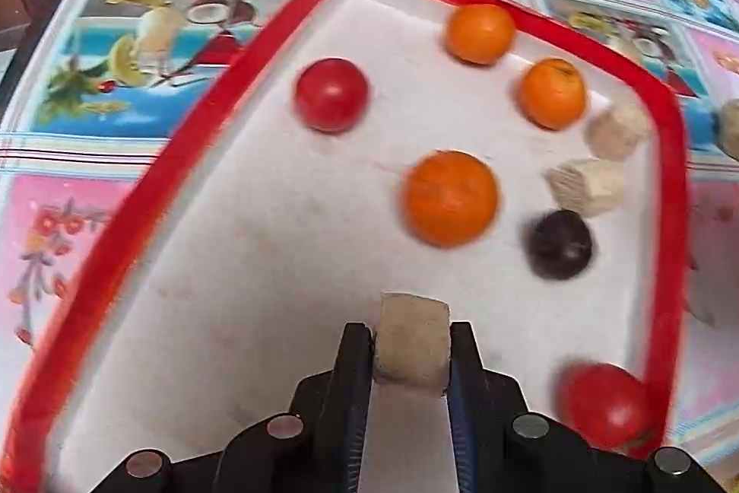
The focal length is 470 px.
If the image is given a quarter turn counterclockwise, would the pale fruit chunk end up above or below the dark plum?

below

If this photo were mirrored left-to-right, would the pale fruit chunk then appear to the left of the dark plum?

no

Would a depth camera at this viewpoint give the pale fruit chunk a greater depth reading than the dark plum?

no

